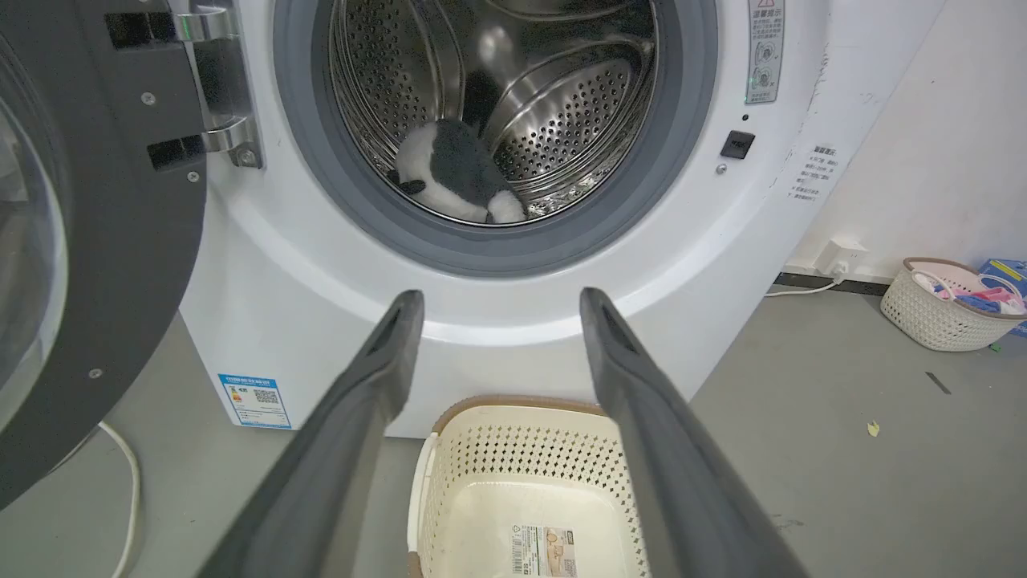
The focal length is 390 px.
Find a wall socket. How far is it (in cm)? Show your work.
Pixel: (843, 251)
Opposite edges: (828, 275), (852, 240)
Size in the image = sqrt((852 - 828)**2 + (275 - 240)**2) = 42 px
Real size ~ 10.6 cm
Depth = focal length * real size / size in the image = 390 * 10.6 / 42 = 98.4 cm
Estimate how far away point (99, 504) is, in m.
0.447
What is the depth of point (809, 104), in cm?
29.2
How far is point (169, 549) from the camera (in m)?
0.427
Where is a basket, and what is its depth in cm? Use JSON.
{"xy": [522, 502], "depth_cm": 52.3}
